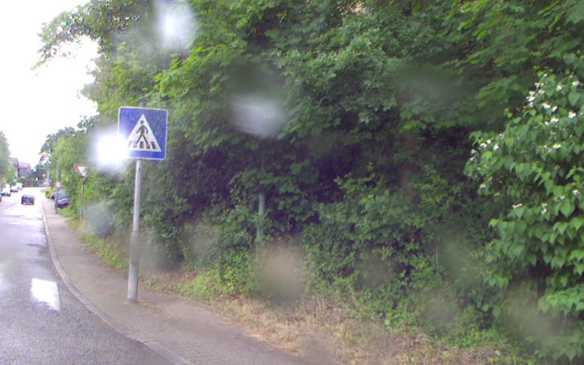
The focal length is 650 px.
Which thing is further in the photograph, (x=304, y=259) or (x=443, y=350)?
(x=304, y=259)

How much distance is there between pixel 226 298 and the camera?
418 inches

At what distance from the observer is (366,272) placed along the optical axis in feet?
29.9

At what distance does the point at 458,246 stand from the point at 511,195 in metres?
1.77

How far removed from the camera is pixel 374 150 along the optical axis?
11.3 meters

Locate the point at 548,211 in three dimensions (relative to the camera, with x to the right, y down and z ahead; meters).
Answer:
(2.43, 0.28, 6.60)

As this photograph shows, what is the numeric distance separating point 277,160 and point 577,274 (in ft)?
19.1

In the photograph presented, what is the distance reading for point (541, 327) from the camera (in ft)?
22.8

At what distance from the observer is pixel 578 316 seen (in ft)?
20.9

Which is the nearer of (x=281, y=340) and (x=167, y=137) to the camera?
(x=281, y=340)

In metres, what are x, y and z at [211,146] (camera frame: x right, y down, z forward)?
(-1.26, -0.54, 10.07)

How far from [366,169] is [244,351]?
4202mm

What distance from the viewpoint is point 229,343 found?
26.1ft

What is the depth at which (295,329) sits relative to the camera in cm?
871

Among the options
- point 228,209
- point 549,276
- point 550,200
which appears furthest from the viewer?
point 228,209

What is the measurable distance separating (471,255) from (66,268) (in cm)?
993

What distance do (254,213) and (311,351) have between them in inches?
137

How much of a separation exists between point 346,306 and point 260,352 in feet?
6.53

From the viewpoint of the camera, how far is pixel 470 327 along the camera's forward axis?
26.2 ft

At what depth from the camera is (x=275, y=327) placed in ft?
28.8

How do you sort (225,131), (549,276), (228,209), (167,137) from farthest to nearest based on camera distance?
1. (228,209)
2. (167,137)
3. (225,131)
4. (549,276)

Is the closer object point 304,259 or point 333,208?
point 333,208

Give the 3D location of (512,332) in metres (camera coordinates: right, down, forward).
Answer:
(2.42, 1.62, 7.48)
